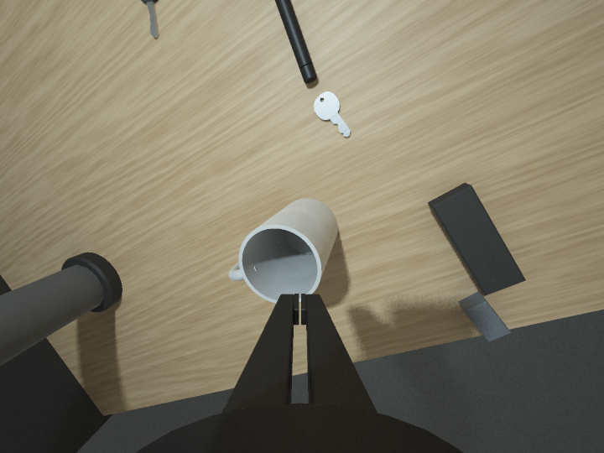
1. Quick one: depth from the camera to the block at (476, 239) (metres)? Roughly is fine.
About 0.23 metres from the camera.
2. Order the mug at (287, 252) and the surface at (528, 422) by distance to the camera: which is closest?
I'd say the mug at (287, 252).
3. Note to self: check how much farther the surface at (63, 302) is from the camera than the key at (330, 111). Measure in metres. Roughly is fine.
Looks like 0.07 metres.
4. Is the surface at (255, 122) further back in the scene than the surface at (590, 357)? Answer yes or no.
No
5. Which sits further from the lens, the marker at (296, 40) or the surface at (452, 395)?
The surface at (452, 395) lies farther out.
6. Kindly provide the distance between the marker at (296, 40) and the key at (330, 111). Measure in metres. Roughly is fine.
Just about 0.07 metres.
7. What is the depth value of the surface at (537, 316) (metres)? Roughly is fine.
0.26 metres.
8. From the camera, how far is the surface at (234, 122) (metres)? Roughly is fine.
Close to 0.28 metres.
